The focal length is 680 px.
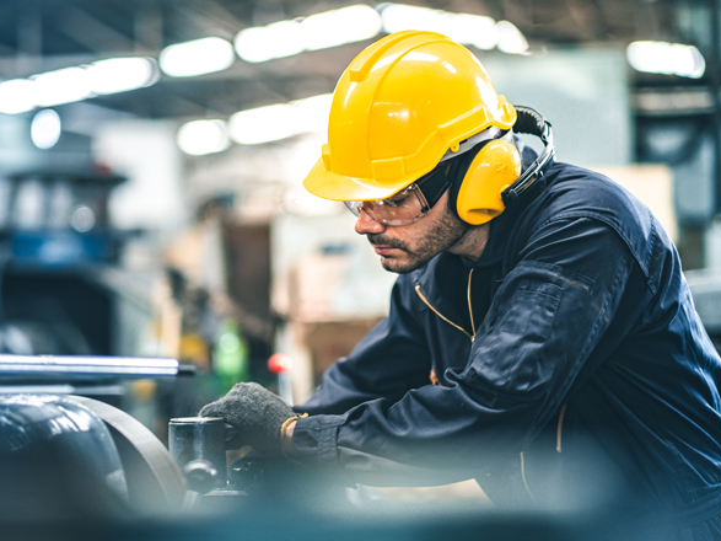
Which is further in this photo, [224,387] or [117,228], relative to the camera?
[117,228]

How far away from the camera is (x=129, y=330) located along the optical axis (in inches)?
200

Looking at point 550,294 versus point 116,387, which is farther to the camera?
point 116,387

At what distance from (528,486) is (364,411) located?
36 cm

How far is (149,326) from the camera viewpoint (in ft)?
16.4

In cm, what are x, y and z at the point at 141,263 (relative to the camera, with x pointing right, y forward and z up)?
(-184, 560, 6)

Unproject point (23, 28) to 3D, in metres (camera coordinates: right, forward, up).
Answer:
(-4.73, 9.29, 3.39)

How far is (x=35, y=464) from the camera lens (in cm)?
107

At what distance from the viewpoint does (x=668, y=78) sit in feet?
21.0

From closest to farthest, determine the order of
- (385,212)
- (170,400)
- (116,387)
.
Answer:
1. (385,212)
2. (116,387)
3. (170,400)

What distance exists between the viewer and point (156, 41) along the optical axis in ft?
32.8

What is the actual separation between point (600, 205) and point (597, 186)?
0.23 ft

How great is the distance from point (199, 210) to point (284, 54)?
151 inches

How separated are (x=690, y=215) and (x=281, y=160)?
30.6 feet

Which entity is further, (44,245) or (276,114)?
(276,114)

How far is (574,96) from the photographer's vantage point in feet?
15.8

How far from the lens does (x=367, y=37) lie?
986cm

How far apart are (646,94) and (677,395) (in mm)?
5446

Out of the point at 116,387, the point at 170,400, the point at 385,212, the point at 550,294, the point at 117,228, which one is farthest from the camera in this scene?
the point at 117,228

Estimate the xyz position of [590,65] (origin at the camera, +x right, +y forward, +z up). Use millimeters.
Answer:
(1621, 4862, 1447)

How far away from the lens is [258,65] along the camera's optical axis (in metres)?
10.4

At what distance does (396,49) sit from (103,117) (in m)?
12.2

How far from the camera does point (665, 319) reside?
1254mm
